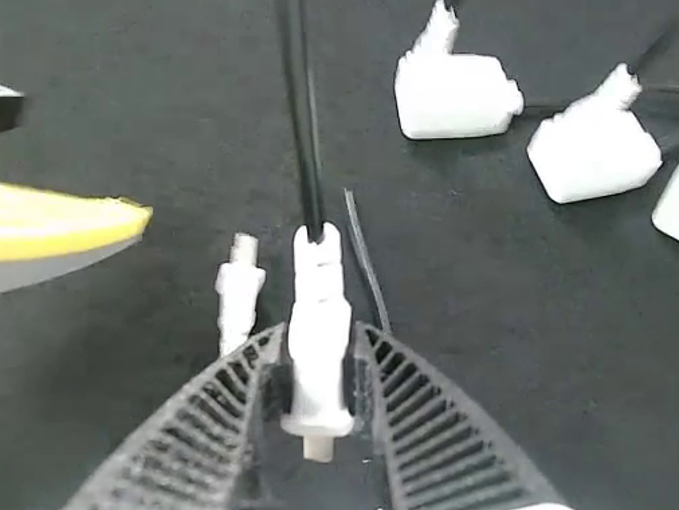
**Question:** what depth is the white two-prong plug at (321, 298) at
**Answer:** 5.1 inches.

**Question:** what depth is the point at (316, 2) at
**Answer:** 12.9 inches.

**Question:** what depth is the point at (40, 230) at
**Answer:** 6.0 inches.

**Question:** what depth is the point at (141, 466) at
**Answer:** 3.5 inches.

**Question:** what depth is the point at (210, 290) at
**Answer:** 9.7 inches.

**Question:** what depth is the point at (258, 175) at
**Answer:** 10.8 inches.

